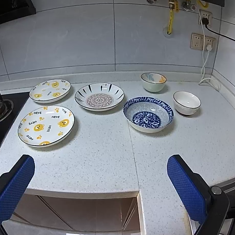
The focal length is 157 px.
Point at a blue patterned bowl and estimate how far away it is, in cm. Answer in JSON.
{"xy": [148, 114], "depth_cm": 54.1}
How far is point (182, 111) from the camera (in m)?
0.530
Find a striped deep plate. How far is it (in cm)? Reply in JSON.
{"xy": [99, 97], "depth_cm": 67.5}
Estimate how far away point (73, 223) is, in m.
0.636
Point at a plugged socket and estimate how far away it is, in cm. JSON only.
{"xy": [205, 41], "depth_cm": 65.6}
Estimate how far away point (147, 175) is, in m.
0.352
